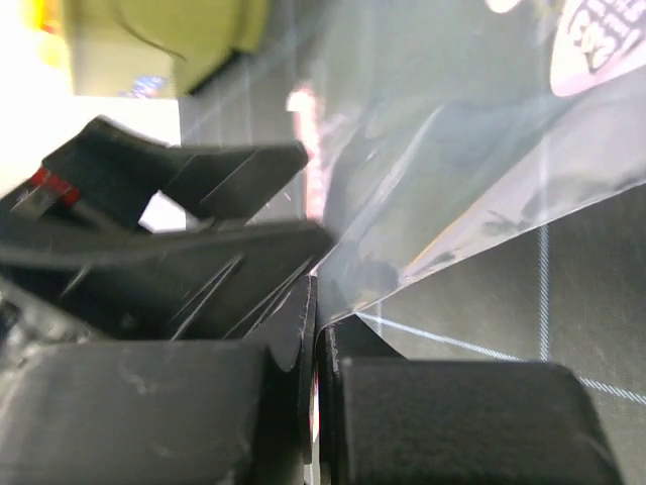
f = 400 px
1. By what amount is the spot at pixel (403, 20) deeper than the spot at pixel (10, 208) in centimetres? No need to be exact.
Around 6 centimeters.
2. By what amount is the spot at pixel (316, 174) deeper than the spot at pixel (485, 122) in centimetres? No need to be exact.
Around 13 centimeters.
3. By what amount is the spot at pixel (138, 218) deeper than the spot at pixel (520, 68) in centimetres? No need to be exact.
Around 5 centimeters.
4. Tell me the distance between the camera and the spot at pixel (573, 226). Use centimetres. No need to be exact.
Around 15 centimeters.
